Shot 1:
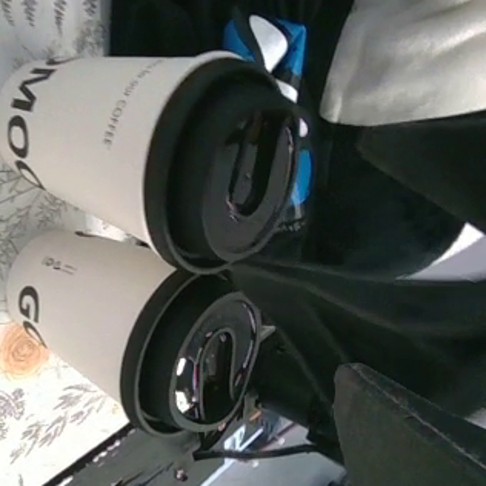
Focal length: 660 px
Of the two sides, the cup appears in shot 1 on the left.
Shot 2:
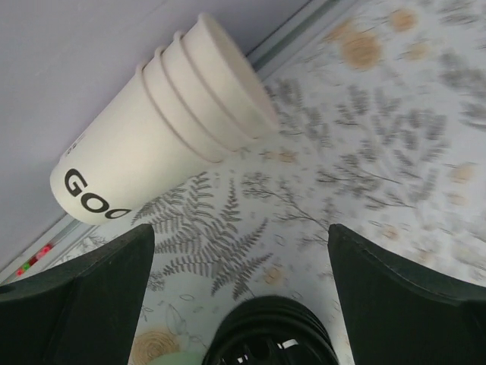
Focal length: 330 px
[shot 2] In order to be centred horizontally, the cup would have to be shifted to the right.
